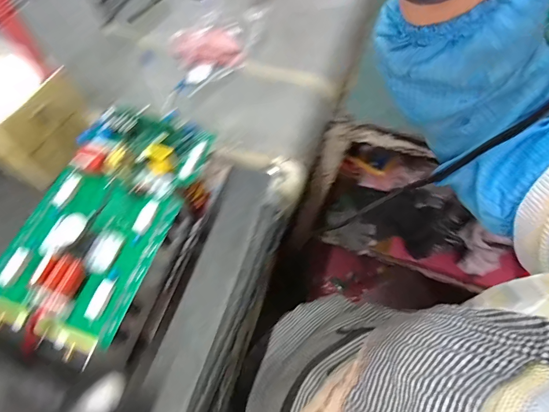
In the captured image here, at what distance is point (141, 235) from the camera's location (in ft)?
0.989

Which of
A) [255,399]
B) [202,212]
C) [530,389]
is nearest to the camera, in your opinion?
[530,389]

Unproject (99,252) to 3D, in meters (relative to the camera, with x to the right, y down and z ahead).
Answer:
(-0.151, 0.040, 0.286)

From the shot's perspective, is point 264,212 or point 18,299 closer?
point 18,299

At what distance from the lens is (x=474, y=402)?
187 millimetres

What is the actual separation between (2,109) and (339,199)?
2.222 ft

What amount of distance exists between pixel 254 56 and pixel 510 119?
39.9 cm

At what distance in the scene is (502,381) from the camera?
190mm

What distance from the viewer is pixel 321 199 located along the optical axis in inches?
27.83

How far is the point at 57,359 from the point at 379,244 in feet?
2.437

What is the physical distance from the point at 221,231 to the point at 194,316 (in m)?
0.100

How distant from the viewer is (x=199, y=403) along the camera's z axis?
32.6 cm

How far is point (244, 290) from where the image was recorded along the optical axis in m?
0.383

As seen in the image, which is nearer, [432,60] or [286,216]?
[432,60]

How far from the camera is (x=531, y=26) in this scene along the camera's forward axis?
22.5 cm

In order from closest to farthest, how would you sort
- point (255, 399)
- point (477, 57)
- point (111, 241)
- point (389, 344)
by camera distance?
point (477, 57)
point (389, 344)
point (111, 241)
point (255, 399)

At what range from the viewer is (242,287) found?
383mm

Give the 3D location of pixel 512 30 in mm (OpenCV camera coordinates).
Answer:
(149, -111, 225)

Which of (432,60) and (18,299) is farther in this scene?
(18,299)

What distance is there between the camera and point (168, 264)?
0.374 meters

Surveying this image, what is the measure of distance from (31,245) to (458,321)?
0.346m

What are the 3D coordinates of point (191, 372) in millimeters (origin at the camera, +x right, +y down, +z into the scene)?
(-84, 169, 341)

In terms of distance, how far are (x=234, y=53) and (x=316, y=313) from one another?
17.28 inches
